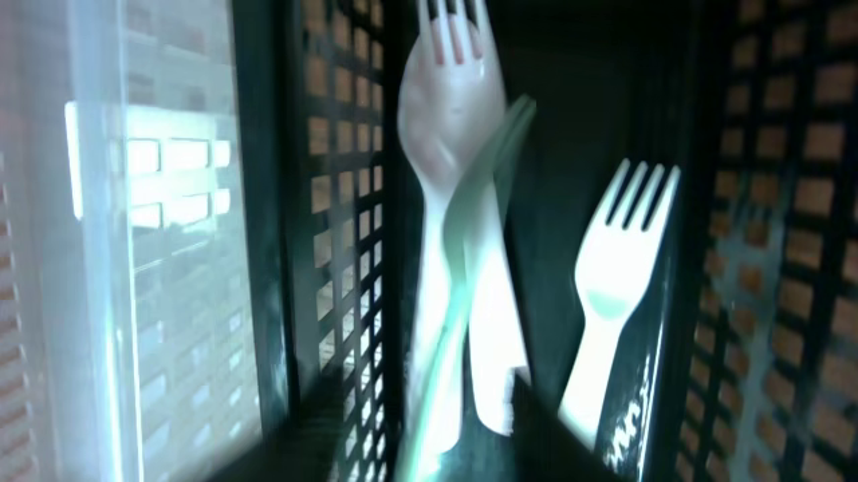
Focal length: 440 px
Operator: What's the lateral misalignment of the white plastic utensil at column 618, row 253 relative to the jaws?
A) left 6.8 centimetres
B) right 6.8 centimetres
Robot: B
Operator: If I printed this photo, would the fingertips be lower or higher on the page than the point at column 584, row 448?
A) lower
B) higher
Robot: B
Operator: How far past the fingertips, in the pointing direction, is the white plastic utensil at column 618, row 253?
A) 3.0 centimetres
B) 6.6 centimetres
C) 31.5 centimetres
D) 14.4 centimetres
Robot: B
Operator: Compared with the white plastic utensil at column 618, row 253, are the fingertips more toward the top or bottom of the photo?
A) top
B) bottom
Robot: B
